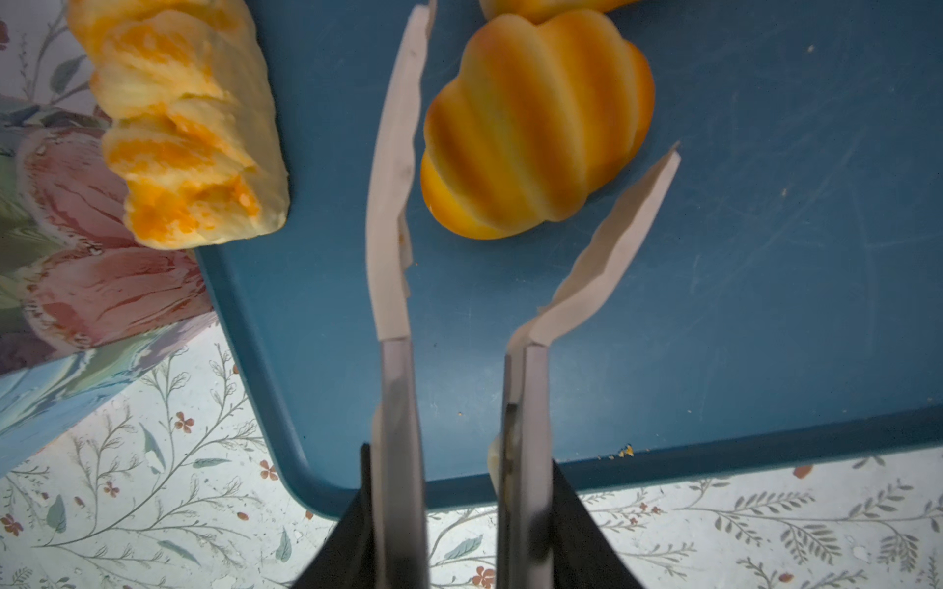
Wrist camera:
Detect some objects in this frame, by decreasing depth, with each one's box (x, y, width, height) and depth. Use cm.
- blue tray: [199, 0, 744, 516]; 14.3 cm
- orange striped bread roll: [68, 0, 221, 249]; 12.8 cm
- orange striped bread roll: [421, 10, 233, 229]; 9.9 cm

